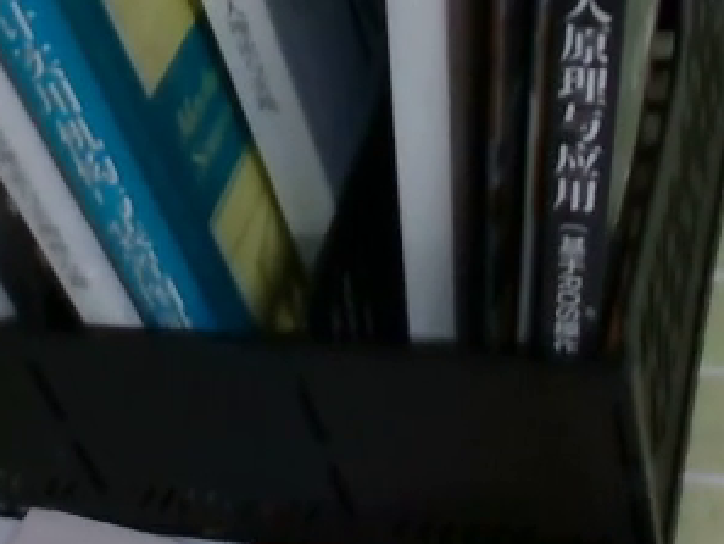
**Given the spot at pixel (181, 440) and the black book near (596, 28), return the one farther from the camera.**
spot at pixel (181, 440)

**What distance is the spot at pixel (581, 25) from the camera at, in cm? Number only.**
28.8

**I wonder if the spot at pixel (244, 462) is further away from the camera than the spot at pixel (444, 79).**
Yes

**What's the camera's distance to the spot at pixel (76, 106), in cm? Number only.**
33.0

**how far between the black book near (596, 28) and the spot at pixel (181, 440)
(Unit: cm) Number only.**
18.2

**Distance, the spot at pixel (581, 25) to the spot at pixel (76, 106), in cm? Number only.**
11.5

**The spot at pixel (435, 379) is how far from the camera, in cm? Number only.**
35.4

